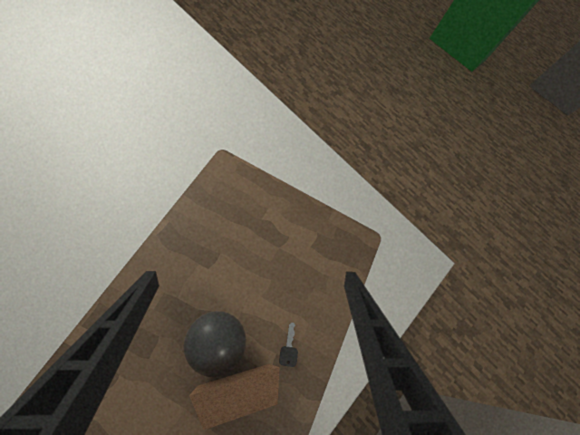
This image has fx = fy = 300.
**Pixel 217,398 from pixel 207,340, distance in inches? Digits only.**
2

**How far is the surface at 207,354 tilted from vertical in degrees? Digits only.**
67

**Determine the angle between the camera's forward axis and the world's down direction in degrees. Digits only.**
26

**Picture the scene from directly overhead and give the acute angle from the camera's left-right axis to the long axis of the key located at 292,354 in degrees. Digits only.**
82

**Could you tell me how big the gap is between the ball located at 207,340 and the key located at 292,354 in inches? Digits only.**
2

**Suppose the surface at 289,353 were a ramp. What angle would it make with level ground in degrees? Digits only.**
0

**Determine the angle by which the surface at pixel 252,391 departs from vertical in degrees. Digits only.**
29

